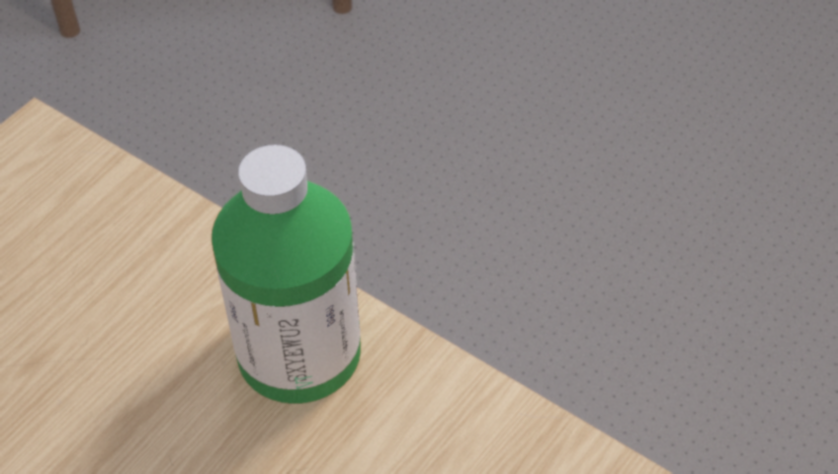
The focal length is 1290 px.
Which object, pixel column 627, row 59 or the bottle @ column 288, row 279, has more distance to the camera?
pixel column 627, row 59
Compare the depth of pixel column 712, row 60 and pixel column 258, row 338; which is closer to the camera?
pixel column 258, row 338
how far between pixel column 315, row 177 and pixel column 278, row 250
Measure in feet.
3.4 ft
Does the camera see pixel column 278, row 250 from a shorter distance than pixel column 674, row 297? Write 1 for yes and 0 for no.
1
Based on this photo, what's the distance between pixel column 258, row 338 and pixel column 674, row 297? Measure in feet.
3.1 ft
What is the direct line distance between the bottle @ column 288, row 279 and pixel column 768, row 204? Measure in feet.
3.6 ft
